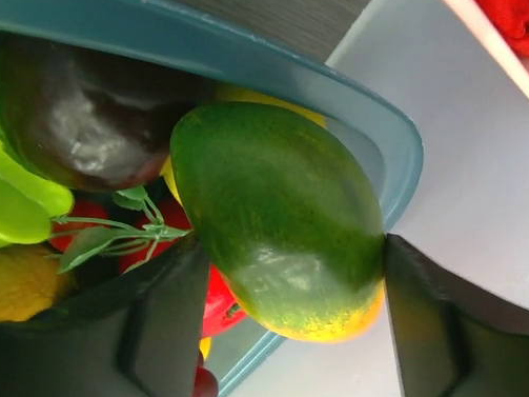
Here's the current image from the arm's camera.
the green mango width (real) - 0.052m
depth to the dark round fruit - 0.111m
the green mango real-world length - 0.082m
